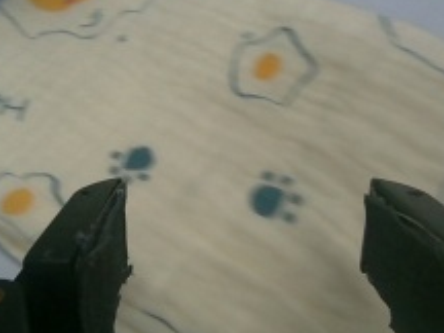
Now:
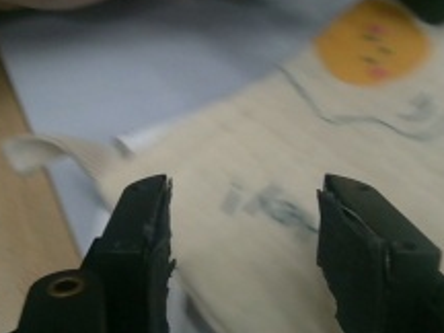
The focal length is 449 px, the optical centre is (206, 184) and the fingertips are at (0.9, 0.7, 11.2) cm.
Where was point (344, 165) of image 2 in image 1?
[37, 62]
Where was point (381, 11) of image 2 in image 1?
out of view
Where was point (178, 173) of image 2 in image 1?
out of view
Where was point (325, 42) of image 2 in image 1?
out of view
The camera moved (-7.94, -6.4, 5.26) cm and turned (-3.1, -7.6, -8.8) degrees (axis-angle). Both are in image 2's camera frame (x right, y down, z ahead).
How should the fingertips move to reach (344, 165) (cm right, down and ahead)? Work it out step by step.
Match in image 1: (37, 62)
Lens distortion: small
Corrected for the turn = (37, 62) rotated by (3.1, 7.6, 8.8) degrees = (121, 21)
Disparity in x = 121 − 344 = -223 px
Pixels from centre = 121 − 206 = -85 px
Depth = (focal length × move right − pixels from centre × move ahead) ÷ disparity = (449 × (-7.94) − (-85) × 5.26) ÷ (-223) = (-3565.06 − (-447.1)) ÷ (-223) = -3117.96 ÷ (-223) = 14.0 cm
Right of the camera = (x − centre x) × depth ÷ focal length = (344 − 206) × 14.0 ÷ 449 = 4.3 cm
Down from the camera = (y − centre y) × depth ÷ focal length = (165 − 184) × 14.0 ÷ 449 = -0.6 cm
Offset = (right, down, depth) − fingertips = (4.3, -0.6, 14.0) − (0.9, 0.7, 11.2) = (3.4, -1.3, 2.8) cm
Would closing now pinch that exact spot? no
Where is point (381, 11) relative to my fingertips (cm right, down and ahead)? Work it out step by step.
Match in image 1: out of view, so can't triangulate
Estimated depth ≈ 15.6 cm
Right of the camera = (x − centre x) × depth ÷ focal length = (381 − 206) × 15.6 ÷ 449 = 6.1 cm
Down from the camera = (y − centre y) × depth ÷ focal length = (11 − 184) × 15.6 ÷ 449 = -6.0 cm
Offset = (right, down, depth) − fingertips = (6.1, -6.0, 15.6) − (0.9, 0.7, 11.2) = (5.2, -6.7, 4.4) cm
Would closing now pinch that exact spot? no
